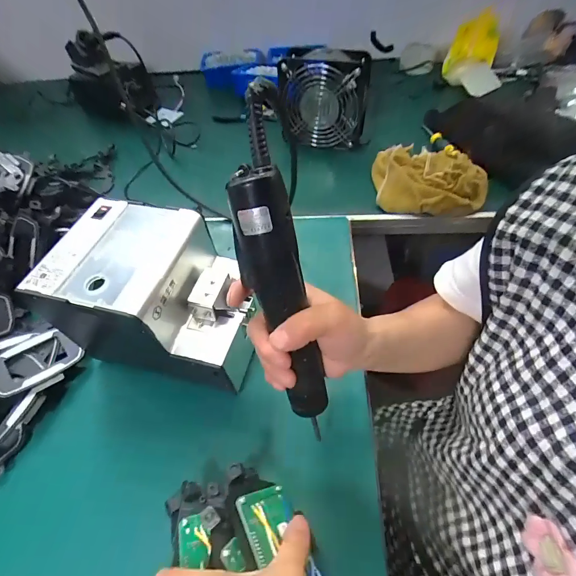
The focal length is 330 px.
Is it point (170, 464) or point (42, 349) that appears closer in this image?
point (170, 464)

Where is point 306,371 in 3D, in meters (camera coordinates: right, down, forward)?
(0.014, 0.066, 0.265)

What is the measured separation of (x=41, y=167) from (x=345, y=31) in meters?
0.695

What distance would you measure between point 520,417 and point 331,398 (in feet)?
0.516

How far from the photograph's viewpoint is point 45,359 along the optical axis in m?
0.375

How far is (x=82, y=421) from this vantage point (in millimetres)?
354

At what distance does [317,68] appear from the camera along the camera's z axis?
515 mm

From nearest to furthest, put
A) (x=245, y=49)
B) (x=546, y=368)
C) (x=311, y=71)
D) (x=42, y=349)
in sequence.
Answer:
(x=546, y=368), (x=42, y=349), (x=311, y=71), (x=245, y=49)

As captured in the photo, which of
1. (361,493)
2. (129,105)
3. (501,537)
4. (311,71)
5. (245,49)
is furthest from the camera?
(245,49)

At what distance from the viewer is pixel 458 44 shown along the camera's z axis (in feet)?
2.181

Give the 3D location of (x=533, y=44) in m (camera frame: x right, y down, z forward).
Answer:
(0.532, -0.530, 0.717)

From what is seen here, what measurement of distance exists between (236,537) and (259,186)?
251 millimetres

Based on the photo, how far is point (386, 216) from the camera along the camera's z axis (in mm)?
508

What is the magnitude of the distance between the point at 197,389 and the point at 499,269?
31.3cm

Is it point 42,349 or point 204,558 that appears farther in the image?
point 42,349

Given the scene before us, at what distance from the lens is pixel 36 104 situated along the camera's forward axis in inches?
32.53

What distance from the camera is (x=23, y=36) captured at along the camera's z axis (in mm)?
895

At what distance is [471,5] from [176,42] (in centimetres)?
78.3

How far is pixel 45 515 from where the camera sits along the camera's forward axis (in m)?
0.309

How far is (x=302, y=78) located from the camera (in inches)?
20.74

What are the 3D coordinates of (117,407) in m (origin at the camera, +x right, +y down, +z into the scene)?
(-0.186, 0.130, 0.361)

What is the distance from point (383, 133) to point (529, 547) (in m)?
0.642
